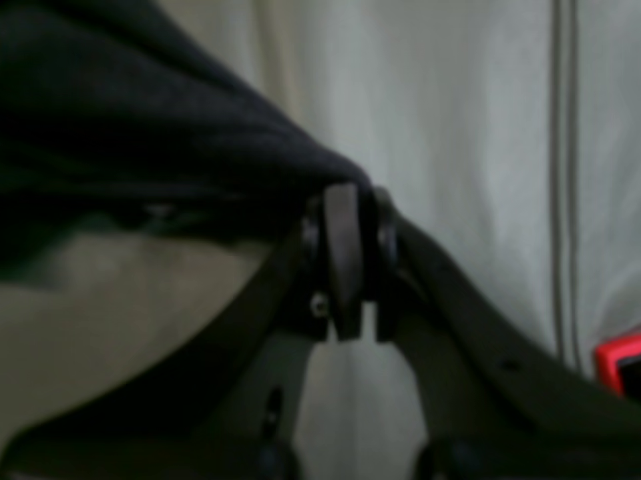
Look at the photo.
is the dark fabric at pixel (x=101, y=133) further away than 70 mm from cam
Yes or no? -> Yes.
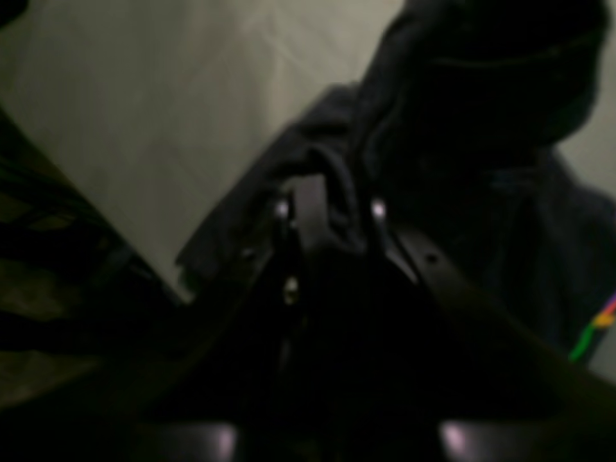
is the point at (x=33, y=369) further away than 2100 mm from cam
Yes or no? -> No.
